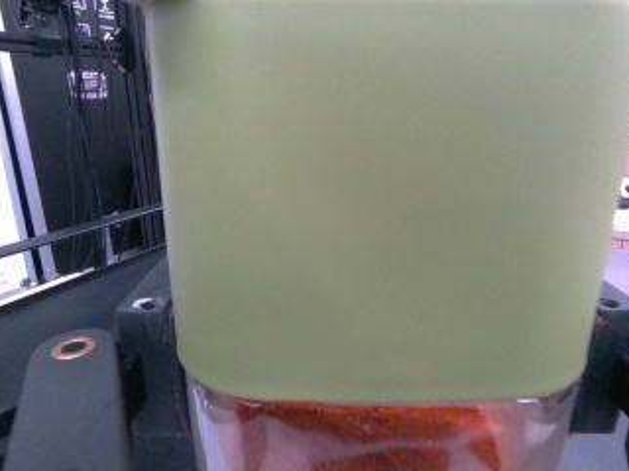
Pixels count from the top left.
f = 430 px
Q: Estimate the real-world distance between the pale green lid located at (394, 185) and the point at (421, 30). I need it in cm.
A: 1.7 centimetres
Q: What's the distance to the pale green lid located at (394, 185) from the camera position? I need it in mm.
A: 51 millimetres
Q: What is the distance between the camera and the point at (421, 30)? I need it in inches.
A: 1.8 inches
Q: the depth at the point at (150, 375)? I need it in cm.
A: 7.7 centimetres
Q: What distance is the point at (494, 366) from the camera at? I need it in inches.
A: 2.3 inches
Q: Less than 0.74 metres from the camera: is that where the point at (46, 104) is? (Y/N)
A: N
